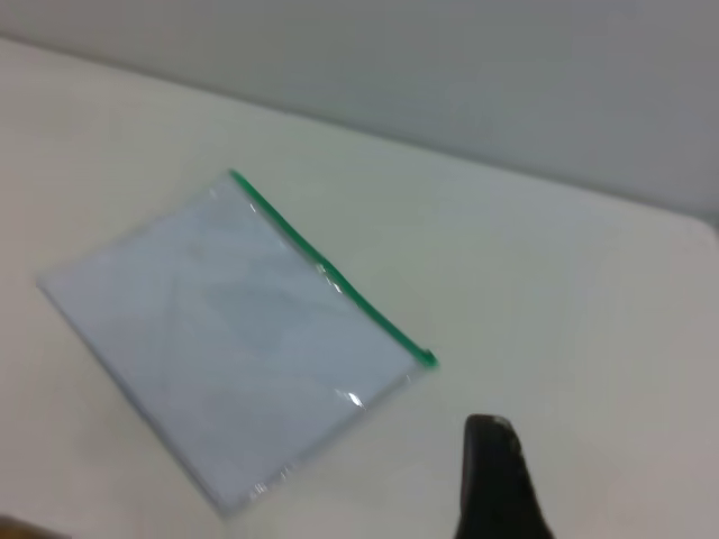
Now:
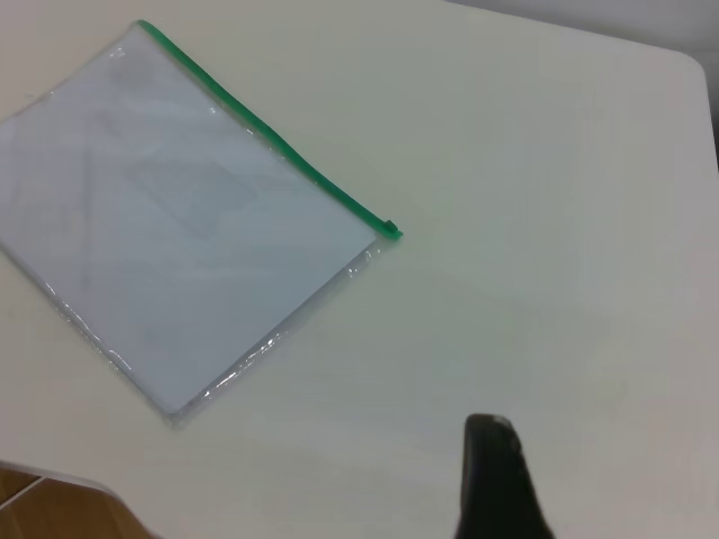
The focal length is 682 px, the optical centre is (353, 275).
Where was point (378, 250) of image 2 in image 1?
[415, 375]
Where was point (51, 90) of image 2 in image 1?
[152, 222]
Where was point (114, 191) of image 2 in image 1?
[195, 309]
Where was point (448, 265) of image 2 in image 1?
[478, 395]
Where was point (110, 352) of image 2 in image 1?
[179, 447]
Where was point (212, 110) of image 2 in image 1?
[282, 246]
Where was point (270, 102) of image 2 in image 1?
[331, 242]
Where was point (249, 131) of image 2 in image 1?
[312, 266]
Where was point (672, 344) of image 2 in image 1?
[680, 485]
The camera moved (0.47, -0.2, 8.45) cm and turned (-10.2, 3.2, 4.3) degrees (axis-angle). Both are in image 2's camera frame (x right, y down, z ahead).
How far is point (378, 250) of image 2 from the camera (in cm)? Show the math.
In image 1: (415, 375)
Lens distortion: small
Without the rotation = (415, 375) rotated by (10.2, -3.2, -4.3) degrees = (379, 249)
Shift in x = 379 - 378 = 1 px, too small to triangulate
Depth ≈ 55.5 cm
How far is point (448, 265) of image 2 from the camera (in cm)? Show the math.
In image 1: (478, 395)
Lens distortion: small
Without the rotation = (478, 395) rotated by (10.2, -3.2, -4.3) degrees = (441, 264)
Shift in x = 441 - 448 = -7 px, too small to triangulate
Depth ≈ 55.5 cm
